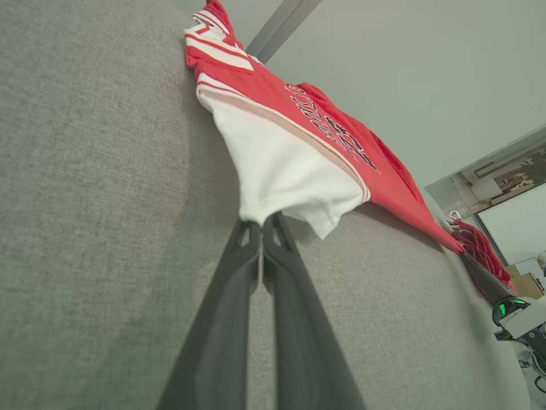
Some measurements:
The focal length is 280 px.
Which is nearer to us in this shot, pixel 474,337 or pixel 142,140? Pixel 142,140.
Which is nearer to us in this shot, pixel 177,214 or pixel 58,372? Pixel 58,372.
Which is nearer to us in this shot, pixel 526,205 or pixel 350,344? Pixel 350,344.
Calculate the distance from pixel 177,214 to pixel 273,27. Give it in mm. 607 mm.
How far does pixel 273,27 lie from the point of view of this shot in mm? 594 mm.
